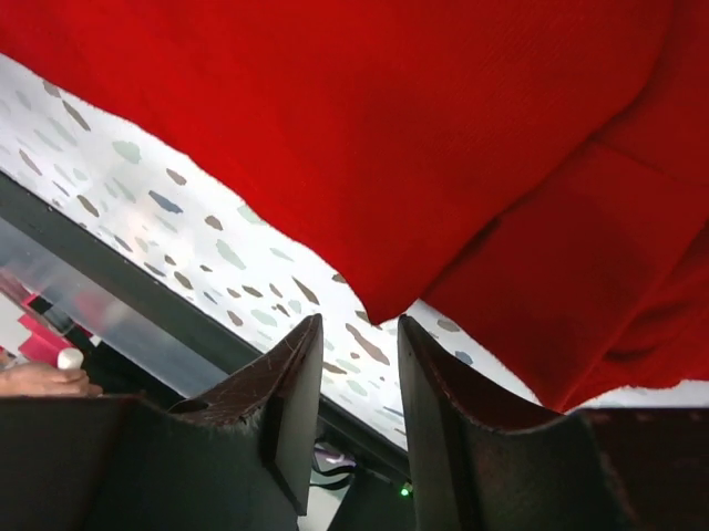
Depth estimate for the point at (667, 50), please. Use millimeters.
=> I'd say 54 mm.
Say the depth of the point at (342, 456). Use millimeters.
=> It's 360 mm away.
Which is further into the scene, the point at (298, 168) or the point at (427, 146)?
=> The point at (298, 168) is the farther one.
Between the point at (427, 146) and the point at (298, 168), how far is it (millimeters)?
=> About 39 mm.
distance the point at (670, 396) and the point at (342, 456)
Use millimeters.
=> Close to 285 mm.
Give me the range from the camera to the point at (670, 396). Use millimeters.
=> It's roughly 123 mm from the lens.
What is the distance between the camera and the point at (380, 514) (millimeters)?
=> 312 mm from the camera.
